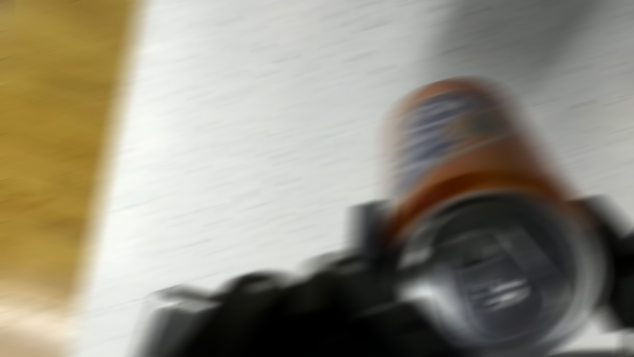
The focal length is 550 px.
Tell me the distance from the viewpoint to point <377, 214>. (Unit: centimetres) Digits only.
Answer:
15.1
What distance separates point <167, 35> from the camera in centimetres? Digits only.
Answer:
26.8
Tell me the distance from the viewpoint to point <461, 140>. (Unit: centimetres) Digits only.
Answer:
16.0
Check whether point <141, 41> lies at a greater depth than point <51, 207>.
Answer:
Nope.
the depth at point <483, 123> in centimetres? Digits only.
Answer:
16.8
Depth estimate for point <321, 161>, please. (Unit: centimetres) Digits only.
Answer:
29.3
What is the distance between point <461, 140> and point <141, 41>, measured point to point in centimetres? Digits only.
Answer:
17.5
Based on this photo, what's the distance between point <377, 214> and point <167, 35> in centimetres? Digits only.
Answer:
16.4
